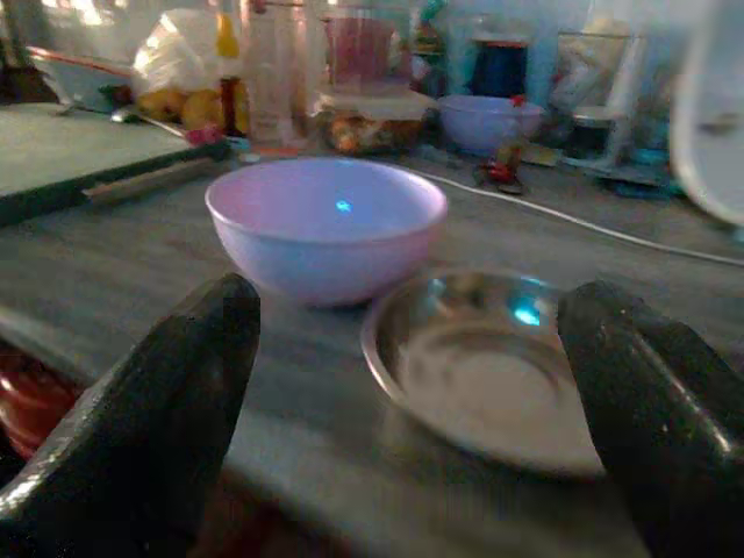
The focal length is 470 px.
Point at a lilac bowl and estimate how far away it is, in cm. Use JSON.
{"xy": [326, 227], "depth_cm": 36.3}
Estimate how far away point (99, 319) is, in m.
0.272
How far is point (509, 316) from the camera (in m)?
0.266
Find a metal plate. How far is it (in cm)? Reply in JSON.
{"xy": [489, 365], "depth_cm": 23.8}
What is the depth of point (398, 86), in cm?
63.0
